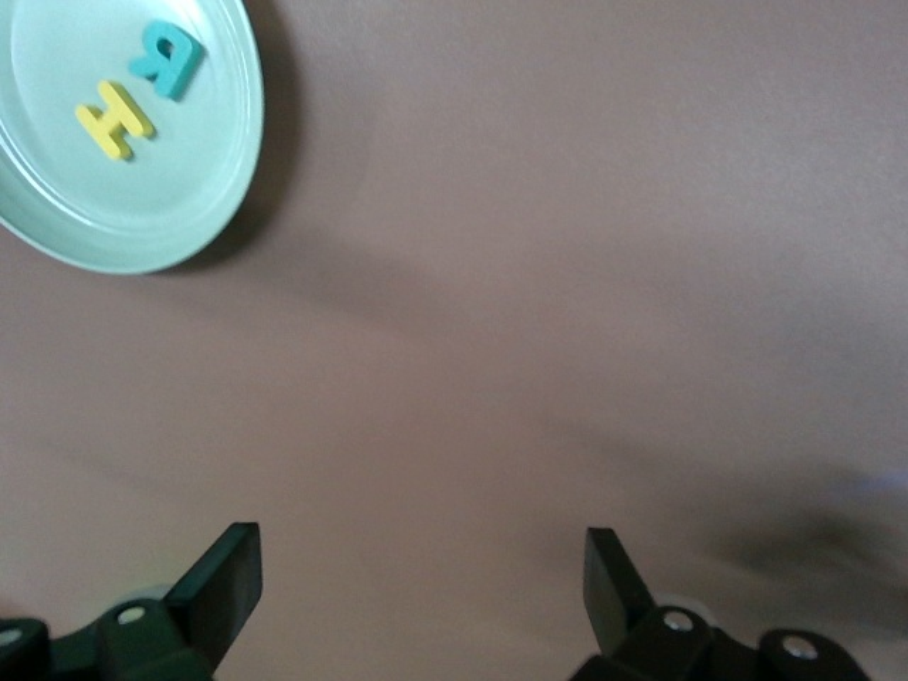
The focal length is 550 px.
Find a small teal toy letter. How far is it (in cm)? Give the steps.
Location: (172, 60)
Opposite edges: (154, 81), (180, 29)
Span in pixels = sqrt((180 - 154)^2 + (81 - 29)^2) = 58 px
Physical span ≈ 3.1 cm
Distance from the camera = focal length * physical span / span in pixels = 550 * 3.1 / 58 = 29.4 cm
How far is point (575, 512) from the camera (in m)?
0.364
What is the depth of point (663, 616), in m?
0.107
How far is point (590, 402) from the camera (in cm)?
33.3
